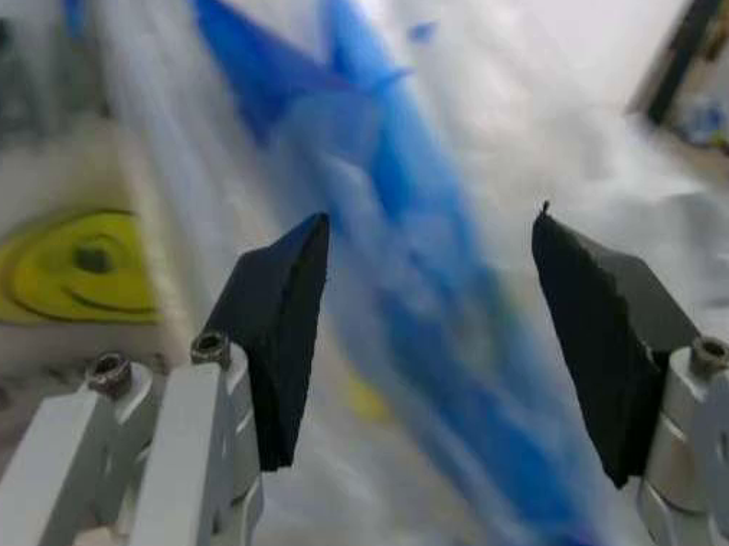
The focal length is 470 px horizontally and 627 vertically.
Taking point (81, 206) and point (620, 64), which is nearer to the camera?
point (81, 206)

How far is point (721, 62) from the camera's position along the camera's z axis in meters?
2.275

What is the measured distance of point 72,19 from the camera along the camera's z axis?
0.187 meters

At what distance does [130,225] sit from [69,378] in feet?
0.287

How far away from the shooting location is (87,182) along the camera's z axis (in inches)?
8.87

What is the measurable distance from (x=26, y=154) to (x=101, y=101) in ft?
0.115

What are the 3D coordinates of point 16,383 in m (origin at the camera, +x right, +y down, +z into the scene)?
(-0.186, 0.044, 0.261)

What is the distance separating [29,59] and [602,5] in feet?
1.320

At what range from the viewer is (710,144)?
2.212 m

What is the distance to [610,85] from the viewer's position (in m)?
0.452

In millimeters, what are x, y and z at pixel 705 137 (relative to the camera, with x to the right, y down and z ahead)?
(1696, -504, 2194)

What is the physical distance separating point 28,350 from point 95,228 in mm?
66

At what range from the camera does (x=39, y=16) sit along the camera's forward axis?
7.19 inches

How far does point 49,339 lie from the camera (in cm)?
25.9

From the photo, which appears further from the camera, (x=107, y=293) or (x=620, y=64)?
(x=620, y=64)

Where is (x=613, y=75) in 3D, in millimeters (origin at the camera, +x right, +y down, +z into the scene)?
(249, -148, 446)

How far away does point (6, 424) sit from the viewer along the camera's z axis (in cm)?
26.8

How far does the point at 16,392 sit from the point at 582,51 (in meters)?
0.452

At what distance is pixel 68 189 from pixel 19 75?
4.5cm

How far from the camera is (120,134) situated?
0.217 m
